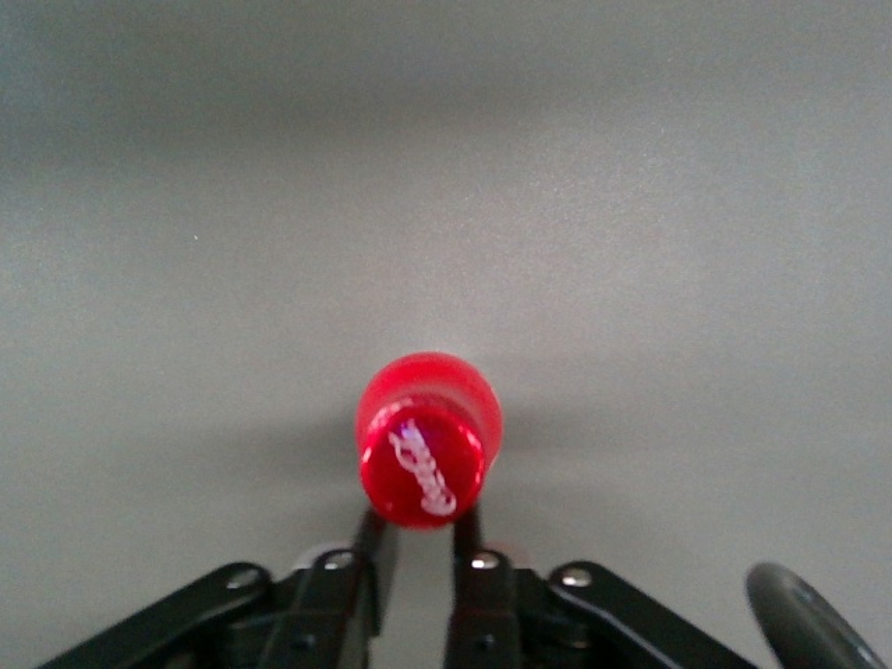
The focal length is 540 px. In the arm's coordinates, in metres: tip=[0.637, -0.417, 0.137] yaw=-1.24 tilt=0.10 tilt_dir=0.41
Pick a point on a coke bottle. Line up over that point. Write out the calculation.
Coke bottle: at (424, 441)
Going straight down, the gripper lands at: (418, 519)
Offset right in the image ≈ 0.002 m
Offset up in the image ≈ 0.026 m
Image right, in the arm's axes = (cos(yaw), sin(yaw)) = (cos(-1.24), sin(-1.24)) = (0.325, -0.946)
Image up, in the arm's axes = (-sin(yaw), cos(yaw)) = (0.946, 0.325)
Move = offset right * image right + offset up * image up = 0.002 * (0.325, -0.946) + 0.026 * (0.946, 0.325) = (0.025, 0.007) m
Target = tip + move = (0.637, -0.417) + (0.025, 0.007) = (0.662, -0.410) m
Distance to move = sqrt(0.025^2 + 0.007^2) = 0.026 m
Already lined up (within 0.02 m)? 0.026 >= 0.02, so no
